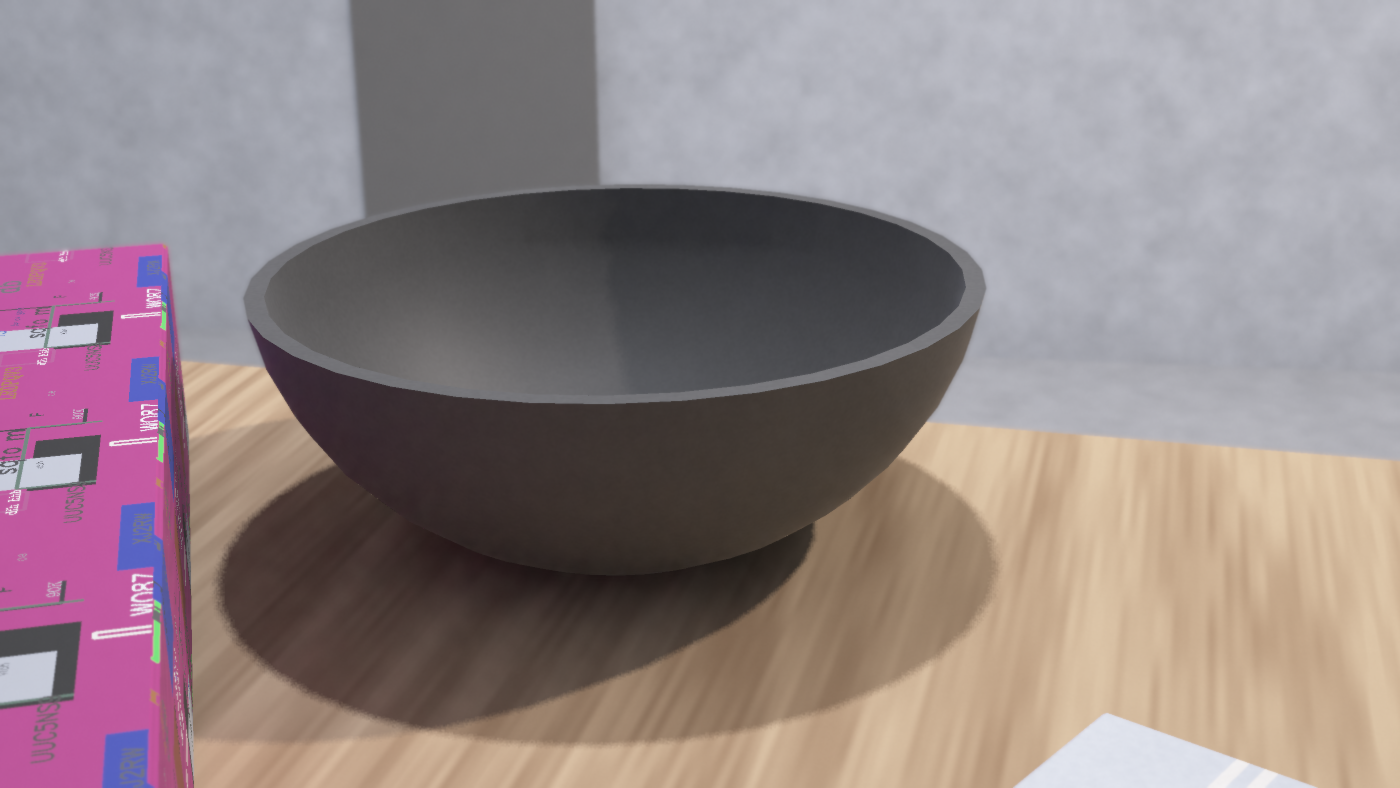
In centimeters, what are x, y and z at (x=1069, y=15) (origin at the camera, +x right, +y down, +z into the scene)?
(48.8, -50.0, 249.6)

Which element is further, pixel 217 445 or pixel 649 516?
pixel 217 445

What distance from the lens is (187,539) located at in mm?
274

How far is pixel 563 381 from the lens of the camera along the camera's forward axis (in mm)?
325

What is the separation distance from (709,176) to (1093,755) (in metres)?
2.499

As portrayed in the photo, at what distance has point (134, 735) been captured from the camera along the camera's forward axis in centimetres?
16.6

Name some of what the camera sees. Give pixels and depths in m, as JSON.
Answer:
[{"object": "bowl", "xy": [616, 330], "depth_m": 0.331}]

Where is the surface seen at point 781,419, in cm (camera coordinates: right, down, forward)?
(1.0, 0.3, 24.0)

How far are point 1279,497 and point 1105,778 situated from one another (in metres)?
0.151

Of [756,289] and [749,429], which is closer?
[749,429]

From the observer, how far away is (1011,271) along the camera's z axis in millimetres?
2628

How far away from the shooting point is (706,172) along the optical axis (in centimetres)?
263.9

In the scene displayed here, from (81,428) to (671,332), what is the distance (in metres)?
0.120

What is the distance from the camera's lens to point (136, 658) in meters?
0.179

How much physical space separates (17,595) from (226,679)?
0.058 metres

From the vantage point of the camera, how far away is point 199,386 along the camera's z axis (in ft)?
1.151

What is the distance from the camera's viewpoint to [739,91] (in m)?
2.592
